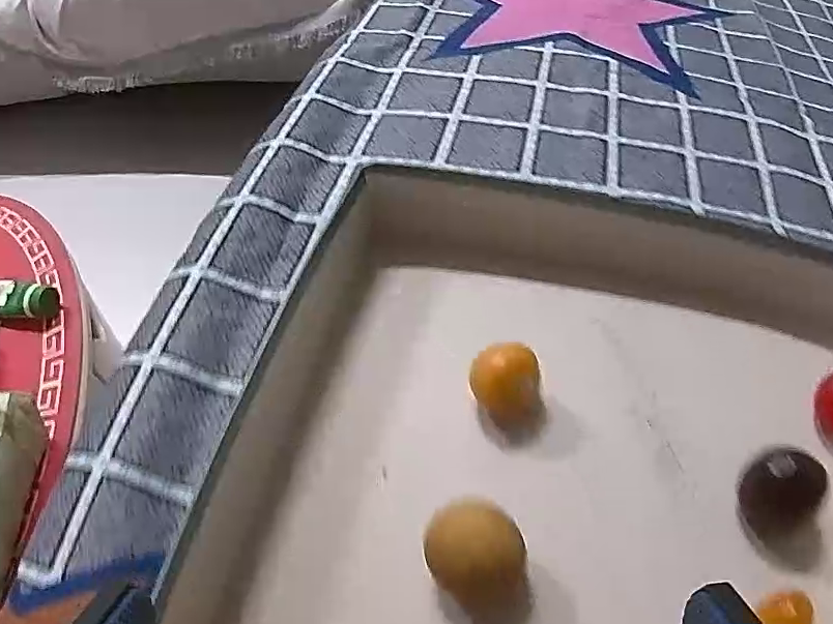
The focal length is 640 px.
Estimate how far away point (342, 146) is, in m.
0.286
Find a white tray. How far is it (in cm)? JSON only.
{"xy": [619, 543], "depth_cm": 17.7}
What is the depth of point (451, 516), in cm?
16.1
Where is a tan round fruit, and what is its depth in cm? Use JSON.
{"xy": [472, 552], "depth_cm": 15.6}
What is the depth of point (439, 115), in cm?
29.7
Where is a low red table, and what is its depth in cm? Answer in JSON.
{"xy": [18, 235], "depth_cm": 57.2}
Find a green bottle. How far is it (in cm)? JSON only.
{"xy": [12, 302], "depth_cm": 49.8}
